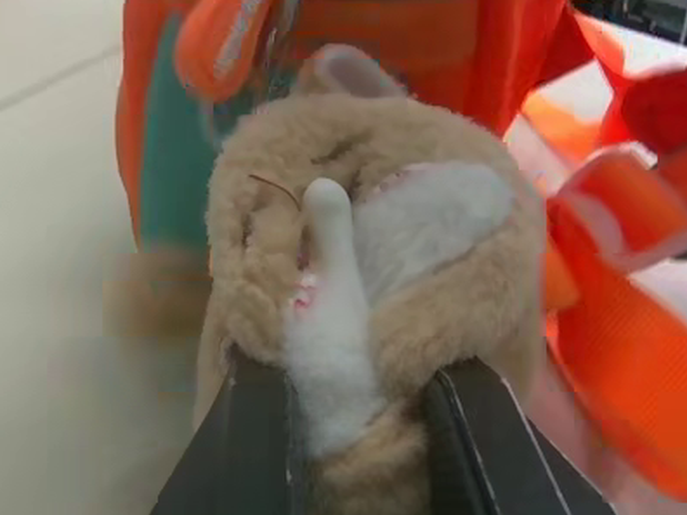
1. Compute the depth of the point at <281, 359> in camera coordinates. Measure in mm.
80mm
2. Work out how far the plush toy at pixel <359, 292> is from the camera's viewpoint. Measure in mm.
87mm
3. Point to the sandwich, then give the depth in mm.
I can't find the sandwich in this picture.
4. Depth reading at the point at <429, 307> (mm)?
83mm
